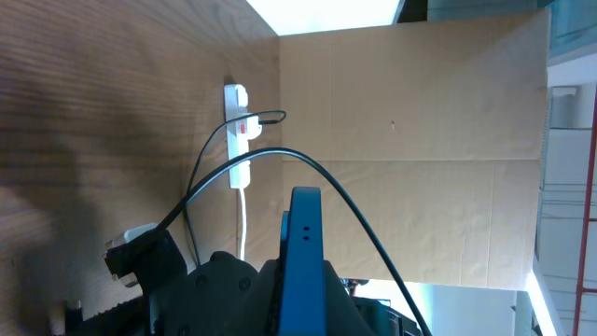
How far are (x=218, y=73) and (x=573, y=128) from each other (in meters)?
3.267

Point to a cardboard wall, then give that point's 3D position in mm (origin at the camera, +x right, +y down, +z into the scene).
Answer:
(421, 140), at (362, -84, 911)

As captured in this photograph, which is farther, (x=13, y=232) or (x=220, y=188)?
(x=220, y=188)

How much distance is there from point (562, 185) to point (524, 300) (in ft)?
4.190

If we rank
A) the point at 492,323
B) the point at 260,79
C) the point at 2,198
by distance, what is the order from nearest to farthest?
the point at 2,198 → the point at 260,79 → the point at 492,323

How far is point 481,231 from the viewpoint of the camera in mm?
901

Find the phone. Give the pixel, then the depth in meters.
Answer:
(303, 244), 0.087 meters

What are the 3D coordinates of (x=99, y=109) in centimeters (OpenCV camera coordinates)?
(-20.2, -5.9, 30.1)

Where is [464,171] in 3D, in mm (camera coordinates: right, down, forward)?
(482, 8, 892)

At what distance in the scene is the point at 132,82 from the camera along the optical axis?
34.8cm

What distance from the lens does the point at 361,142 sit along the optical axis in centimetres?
95.5

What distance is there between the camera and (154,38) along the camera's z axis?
38.5cm

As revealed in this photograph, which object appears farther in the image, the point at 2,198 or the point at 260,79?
the point at 260,79

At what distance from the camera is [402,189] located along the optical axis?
0.942 m

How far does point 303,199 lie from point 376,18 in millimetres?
896

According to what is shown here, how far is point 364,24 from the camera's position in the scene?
901 millimetres

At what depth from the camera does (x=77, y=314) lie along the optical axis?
0.272 metres

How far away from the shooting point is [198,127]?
0.492m

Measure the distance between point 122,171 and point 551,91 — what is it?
12.016 ft
